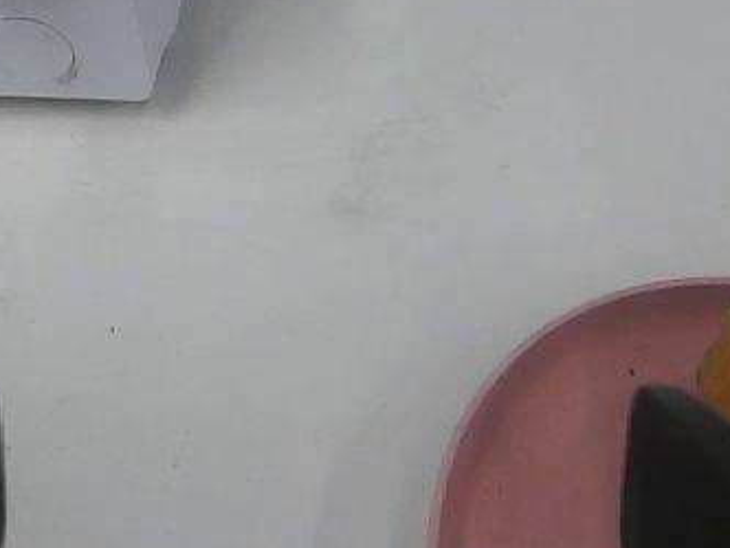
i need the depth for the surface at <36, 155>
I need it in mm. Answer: 458 mm
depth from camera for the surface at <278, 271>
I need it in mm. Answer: 423 mm
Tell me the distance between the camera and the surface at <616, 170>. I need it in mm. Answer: 451 mm
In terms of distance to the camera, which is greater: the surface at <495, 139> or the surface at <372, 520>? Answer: the surface at <495, 139>
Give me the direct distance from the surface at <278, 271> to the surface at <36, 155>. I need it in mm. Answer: 122 mm
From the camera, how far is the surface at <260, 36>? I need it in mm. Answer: 497 mm
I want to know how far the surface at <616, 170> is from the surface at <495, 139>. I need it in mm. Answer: 50 mm
